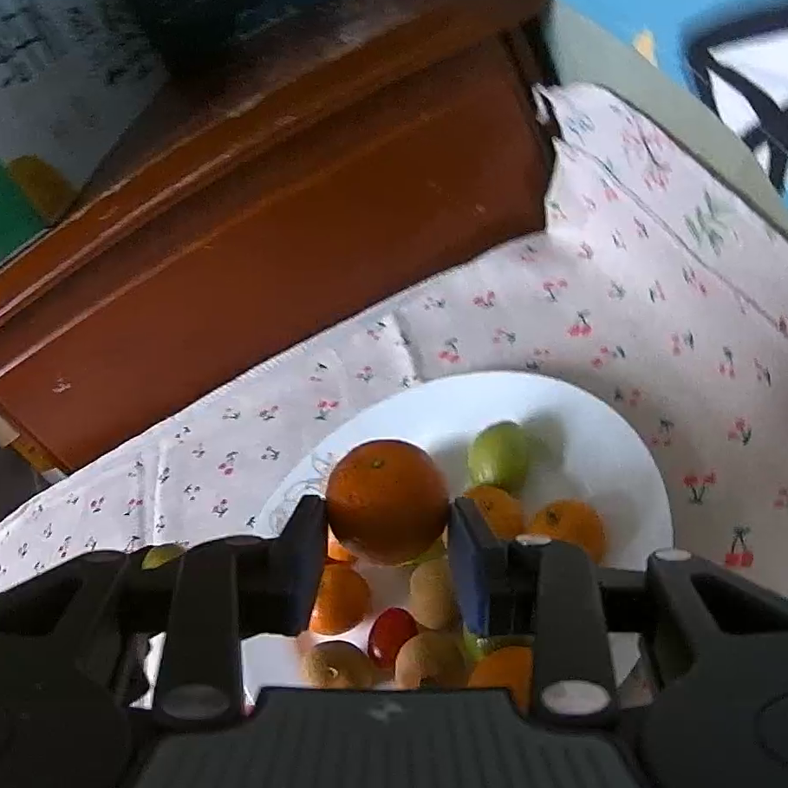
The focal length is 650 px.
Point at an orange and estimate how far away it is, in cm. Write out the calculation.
Location: (385, 495)
Edge pixels: (387, 439), (387, 564)
Apparent span = 564 - 439 = 125 px
True span ~ 2.7 cm
Distance from the camera = focal length * true span / apparent span = 650 * 2.7 / 125 = 14.0 cm
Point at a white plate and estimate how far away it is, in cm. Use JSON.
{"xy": [588, 456], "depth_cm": 27.3}
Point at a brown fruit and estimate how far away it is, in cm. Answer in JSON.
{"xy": [428, 659], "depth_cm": 22.3}
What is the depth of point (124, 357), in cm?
42.4
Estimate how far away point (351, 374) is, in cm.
40.0
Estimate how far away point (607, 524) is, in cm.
24.7
